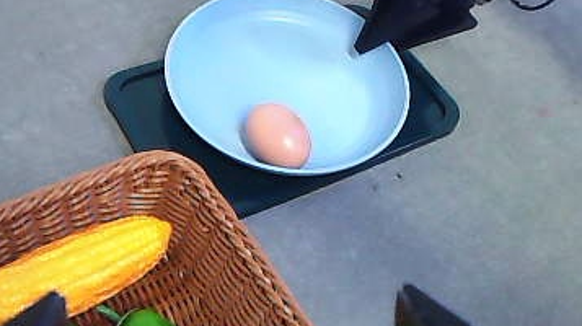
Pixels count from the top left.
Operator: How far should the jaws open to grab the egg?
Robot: approximately 2.0 inches
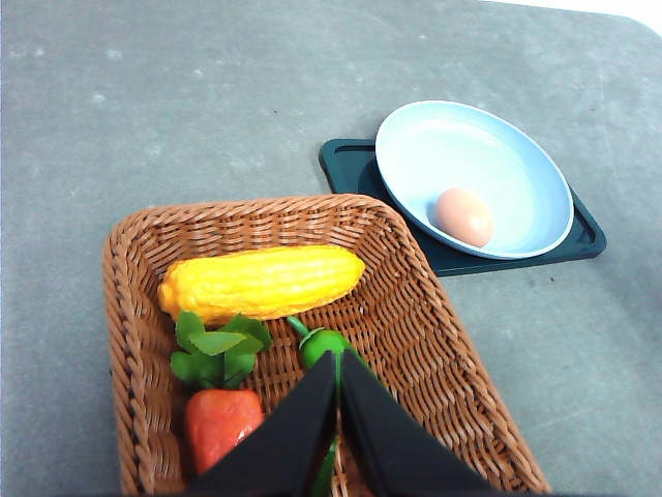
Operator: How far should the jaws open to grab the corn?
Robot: approximately 1.7 inches
